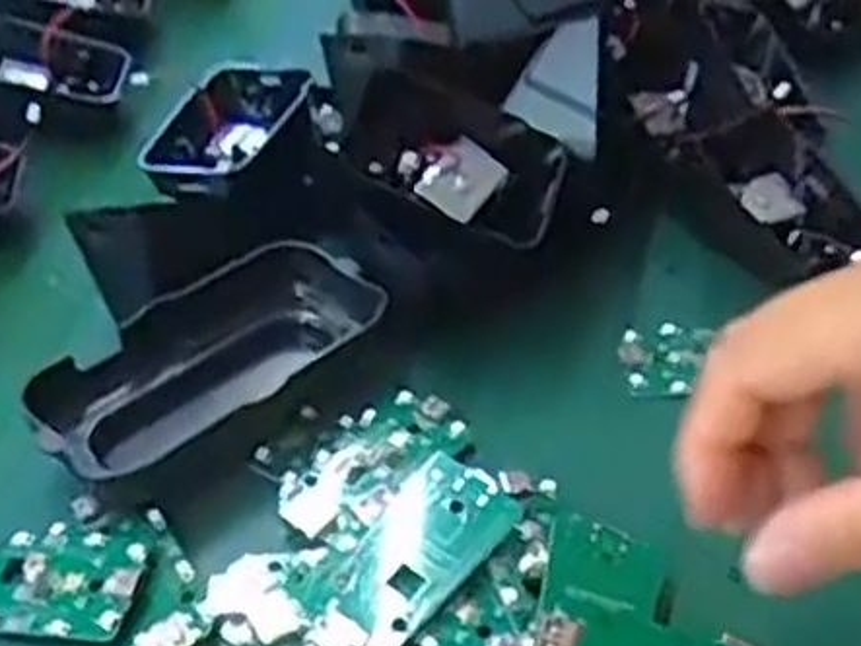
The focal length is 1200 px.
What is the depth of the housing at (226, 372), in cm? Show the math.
Edges: (42, 448), (349, 269)
Real size ≈ 11.2 cm
Size in pixels = √((349 − 42)² + (448 − 269)²) = 355 px
Depth = focal length × real size ÷ size in pixels = 1200 × 11.2 ÷ 355 = 37.9 cm
